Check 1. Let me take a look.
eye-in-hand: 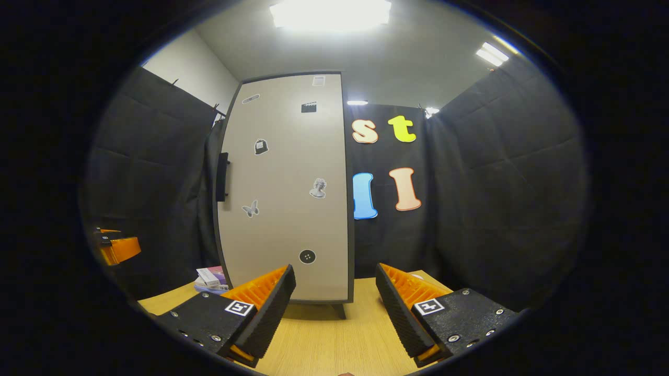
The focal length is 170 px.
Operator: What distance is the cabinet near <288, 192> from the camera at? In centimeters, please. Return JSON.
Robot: {"estimate_cm": 41.4}
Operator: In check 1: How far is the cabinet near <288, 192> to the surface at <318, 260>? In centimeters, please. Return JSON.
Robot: {"estimate_cm": 21.4}
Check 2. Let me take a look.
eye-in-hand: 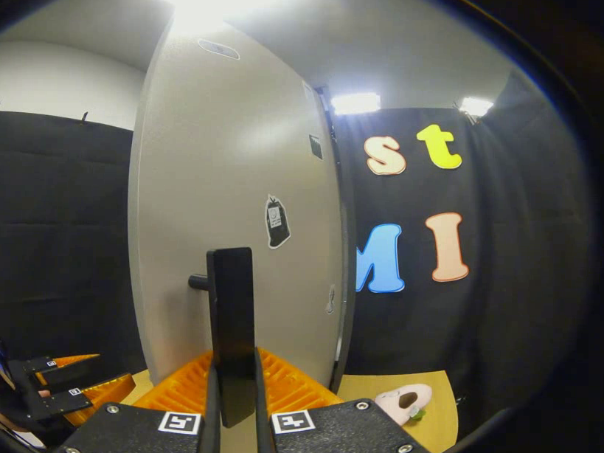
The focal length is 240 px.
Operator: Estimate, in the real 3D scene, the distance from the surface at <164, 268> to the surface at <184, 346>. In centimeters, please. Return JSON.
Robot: {"estimate_cm": 5.5}
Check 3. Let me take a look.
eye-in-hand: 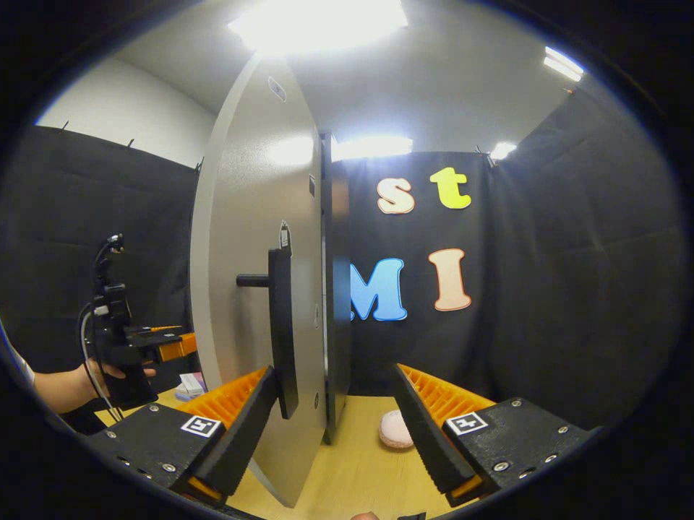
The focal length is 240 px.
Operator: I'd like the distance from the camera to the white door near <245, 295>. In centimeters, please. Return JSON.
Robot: {"estimate_cm": 14.3}
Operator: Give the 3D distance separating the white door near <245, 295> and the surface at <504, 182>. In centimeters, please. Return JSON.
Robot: {"estimate_cm": 123.9}
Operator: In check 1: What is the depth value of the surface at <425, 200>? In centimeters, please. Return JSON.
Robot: {"estimate_cm": 100.6}
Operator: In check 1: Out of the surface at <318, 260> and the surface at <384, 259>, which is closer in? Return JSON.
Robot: {"estimate": "surface at <318, 260>"}
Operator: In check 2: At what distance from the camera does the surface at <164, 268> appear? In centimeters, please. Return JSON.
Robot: {"estimate_cm": 10.7}
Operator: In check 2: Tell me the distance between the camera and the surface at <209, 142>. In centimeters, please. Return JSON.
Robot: {"estimate_cm": 14.6}
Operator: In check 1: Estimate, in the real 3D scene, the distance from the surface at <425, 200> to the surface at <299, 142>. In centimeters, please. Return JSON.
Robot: {"estimate_cm": 93.7}
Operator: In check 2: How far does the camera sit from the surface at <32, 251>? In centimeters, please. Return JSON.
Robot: {"estimate_cm": 30.4}
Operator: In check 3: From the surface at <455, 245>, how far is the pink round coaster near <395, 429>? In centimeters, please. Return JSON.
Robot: {"estimate_cm": 88.1}
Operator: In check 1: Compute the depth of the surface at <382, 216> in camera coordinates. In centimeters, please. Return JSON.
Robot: {"estimate_cm": 108.1}
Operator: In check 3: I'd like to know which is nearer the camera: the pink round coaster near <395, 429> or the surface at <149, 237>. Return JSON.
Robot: {"estimate": "pink round coaster near <395, 429>"}
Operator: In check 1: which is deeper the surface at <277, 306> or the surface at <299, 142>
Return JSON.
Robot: {"estimate": "surface at <299, 142>"}
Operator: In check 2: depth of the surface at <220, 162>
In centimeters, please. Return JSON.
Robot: {"estimate_cm": 15.4}
